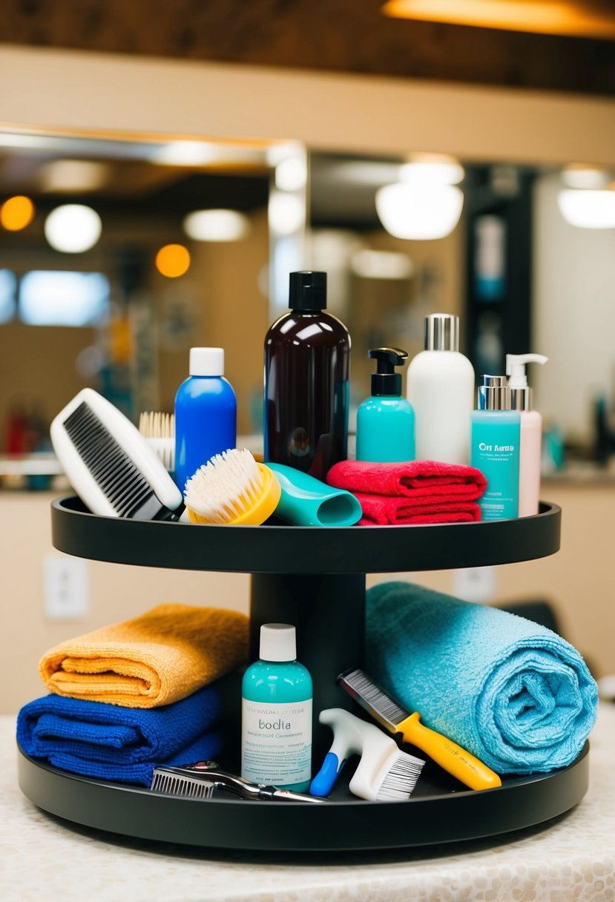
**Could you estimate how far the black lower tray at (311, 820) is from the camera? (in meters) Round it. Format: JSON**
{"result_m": 1.2}

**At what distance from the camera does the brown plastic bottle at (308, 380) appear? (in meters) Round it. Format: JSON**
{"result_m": 1.3}

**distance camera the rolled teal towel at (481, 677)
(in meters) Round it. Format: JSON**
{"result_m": 1.3}

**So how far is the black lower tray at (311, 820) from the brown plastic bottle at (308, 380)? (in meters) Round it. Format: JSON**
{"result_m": 0.4}

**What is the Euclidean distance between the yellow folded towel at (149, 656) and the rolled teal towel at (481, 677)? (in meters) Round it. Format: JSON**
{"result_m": 0.3}

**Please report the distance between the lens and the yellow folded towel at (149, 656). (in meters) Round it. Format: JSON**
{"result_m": 1.3}

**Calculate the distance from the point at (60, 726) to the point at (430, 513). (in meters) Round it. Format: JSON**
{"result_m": 0.4}

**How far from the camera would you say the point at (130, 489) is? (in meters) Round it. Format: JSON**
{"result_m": 1.3}

